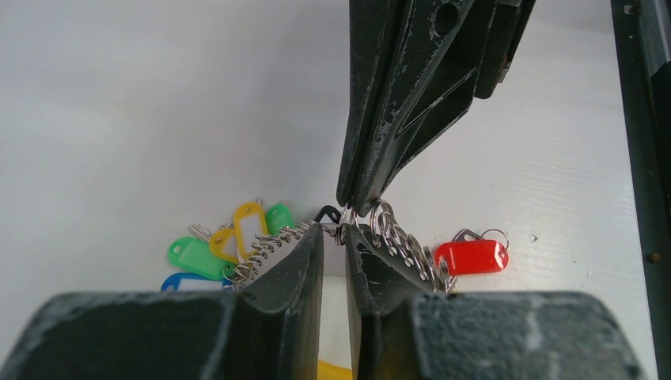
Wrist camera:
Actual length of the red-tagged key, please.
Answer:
Estimated 2.0 inches.
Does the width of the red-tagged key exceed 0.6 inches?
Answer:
Yes.
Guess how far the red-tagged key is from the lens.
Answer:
Depth: 8.9 inches.
